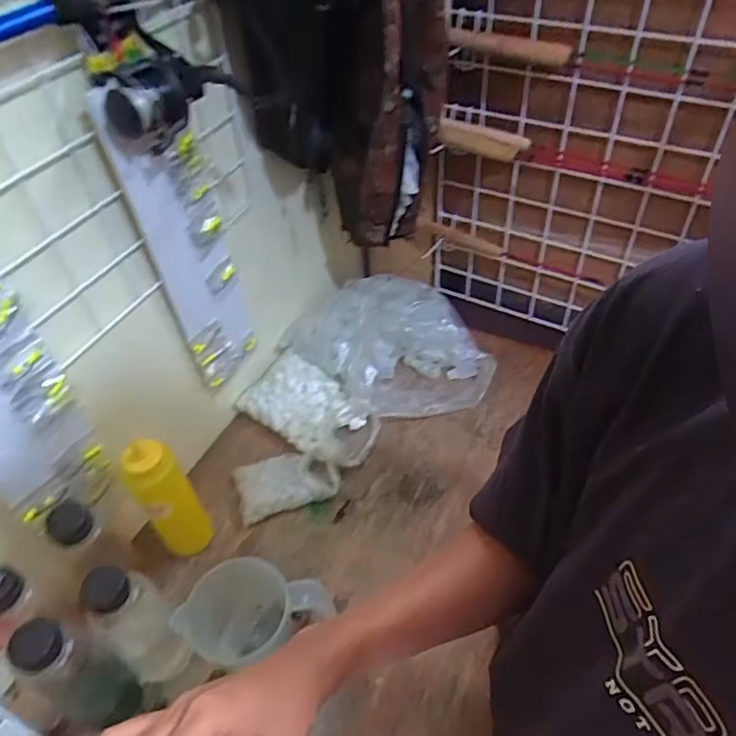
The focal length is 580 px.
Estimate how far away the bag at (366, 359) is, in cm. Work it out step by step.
Endpoints: (282, 437), (453, 306)
Actual size ≈ 32.4 cm
Size in pixels = √((453 - 282)² + (437 - 306)²) = 215 px
Distance = focal length × actual size / size in pixels = 580 × 32.4 / 215 = 87.4 cm
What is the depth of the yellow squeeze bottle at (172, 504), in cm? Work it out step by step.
Endpoints: (132, 442), (202, 551)
Actual size ≈ 15.1 cm
Size in pixels = √((202 - 132)² + (551 - 442)²) = 130 px
Distance = focal length × actual size / size in pixels = 580 × 15.1 / 130 = 67.4 cm
